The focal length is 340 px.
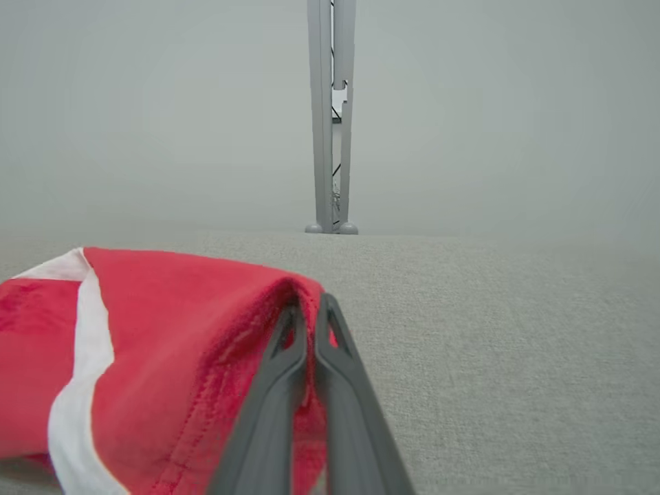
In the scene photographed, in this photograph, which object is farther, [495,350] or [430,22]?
[430,22]

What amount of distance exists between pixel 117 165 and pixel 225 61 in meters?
0.314

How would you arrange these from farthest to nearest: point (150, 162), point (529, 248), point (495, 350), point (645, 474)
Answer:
point (150, 162) > point (529, 248) > point (495, 350) > point (645, 474)

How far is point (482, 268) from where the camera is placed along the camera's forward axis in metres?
0.344

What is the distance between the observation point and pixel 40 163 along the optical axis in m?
0.695

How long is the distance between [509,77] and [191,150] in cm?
56.5

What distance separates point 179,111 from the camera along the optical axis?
627mm

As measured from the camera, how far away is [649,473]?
6.74 inches

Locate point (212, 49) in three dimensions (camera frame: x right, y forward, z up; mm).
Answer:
(-197, 576, 329)

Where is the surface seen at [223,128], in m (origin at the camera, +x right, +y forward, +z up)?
(-0.199, 0.638, 0.219)

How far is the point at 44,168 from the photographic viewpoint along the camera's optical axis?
70.1cm

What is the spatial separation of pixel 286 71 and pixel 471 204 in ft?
1.361

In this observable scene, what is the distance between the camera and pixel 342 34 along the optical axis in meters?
0.562

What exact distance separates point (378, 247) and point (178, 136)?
1.590ft

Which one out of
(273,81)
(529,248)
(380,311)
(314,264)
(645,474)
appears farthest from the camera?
(273,81)

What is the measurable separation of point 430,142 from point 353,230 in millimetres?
218

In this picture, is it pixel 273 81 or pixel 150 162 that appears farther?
pixel 150 162

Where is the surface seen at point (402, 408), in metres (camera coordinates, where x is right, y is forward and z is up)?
(0.043, 0.199, -0.096)

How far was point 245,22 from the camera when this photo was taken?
0.554m

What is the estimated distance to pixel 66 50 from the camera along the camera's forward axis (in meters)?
0.587

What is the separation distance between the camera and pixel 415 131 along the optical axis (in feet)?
2.049

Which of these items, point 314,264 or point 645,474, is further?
point 314,264

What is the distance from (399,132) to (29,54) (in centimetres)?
68.4
